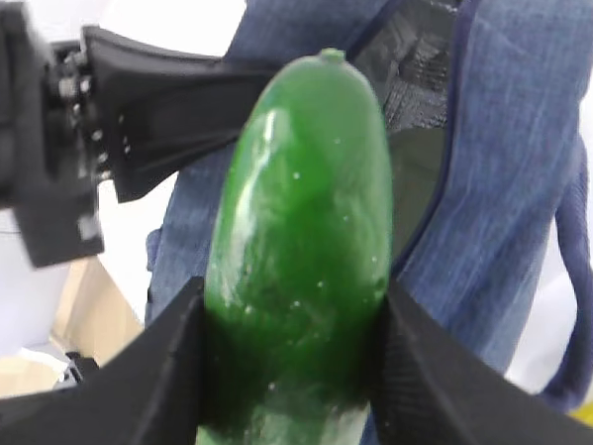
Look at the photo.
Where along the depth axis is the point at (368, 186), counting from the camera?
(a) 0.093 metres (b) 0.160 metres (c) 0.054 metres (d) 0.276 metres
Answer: (a)
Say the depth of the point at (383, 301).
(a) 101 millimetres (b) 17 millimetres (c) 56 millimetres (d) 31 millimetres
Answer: (a)
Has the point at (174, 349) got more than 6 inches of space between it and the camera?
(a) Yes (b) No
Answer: (b)
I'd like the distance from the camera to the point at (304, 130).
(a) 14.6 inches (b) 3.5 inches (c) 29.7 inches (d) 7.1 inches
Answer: (b)
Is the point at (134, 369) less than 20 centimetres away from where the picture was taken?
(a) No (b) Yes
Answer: (b)
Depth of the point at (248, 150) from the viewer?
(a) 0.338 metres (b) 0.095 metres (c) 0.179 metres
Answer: (b)
